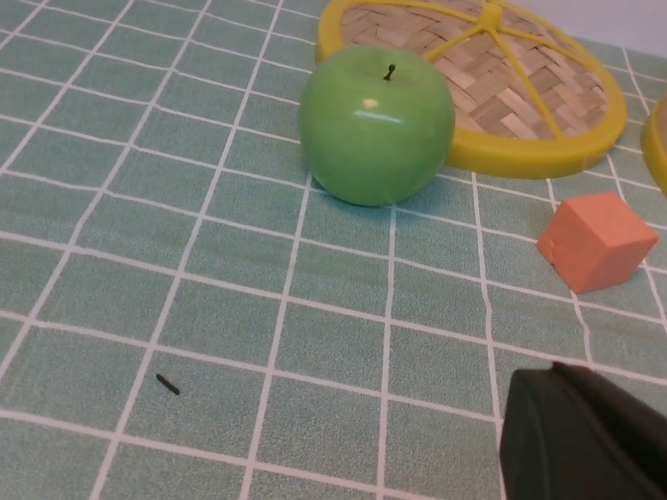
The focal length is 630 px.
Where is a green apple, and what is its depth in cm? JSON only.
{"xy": [377, 101], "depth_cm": 28.1}
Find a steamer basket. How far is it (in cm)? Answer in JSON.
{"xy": [538, 98], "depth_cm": 39.2}
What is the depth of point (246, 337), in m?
0.26
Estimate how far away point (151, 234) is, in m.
0.28
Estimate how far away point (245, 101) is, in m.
0.37
